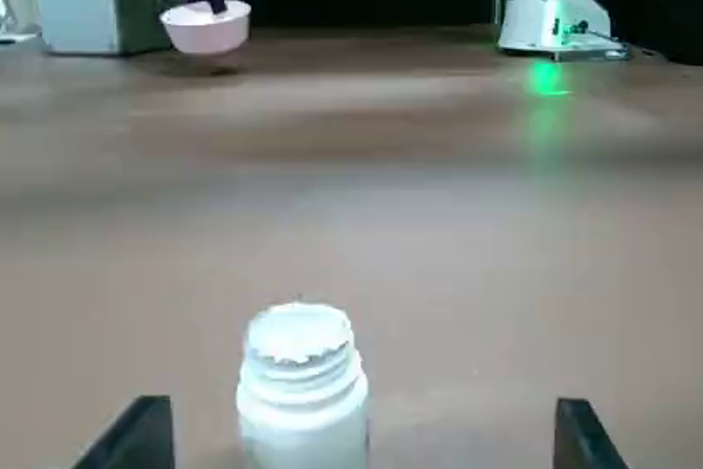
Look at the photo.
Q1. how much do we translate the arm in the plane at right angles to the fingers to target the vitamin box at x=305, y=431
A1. left: 0.6 inches and down: 0.2 inches

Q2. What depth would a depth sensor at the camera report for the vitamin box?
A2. 6.0 inches

